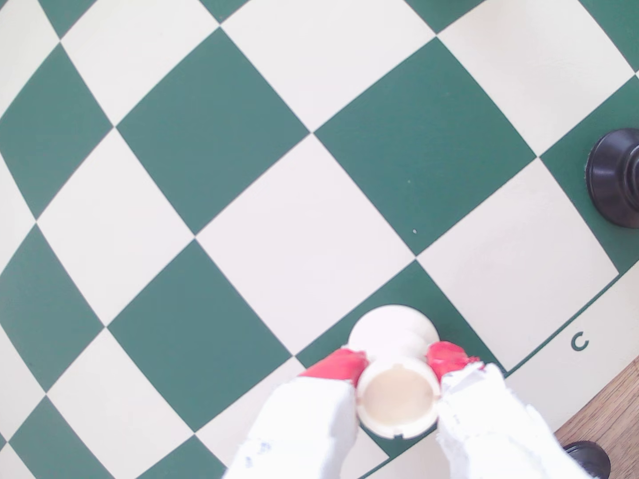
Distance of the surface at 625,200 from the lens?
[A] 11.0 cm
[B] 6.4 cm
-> A
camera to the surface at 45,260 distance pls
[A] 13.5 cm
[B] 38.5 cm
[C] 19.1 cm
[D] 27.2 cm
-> A
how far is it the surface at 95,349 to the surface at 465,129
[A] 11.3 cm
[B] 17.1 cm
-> A
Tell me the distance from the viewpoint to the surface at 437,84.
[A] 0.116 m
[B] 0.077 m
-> A
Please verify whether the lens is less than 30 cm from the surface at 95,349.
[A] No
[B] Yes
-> B
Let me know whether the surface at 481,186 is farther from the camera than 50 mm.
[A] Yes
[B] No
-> A
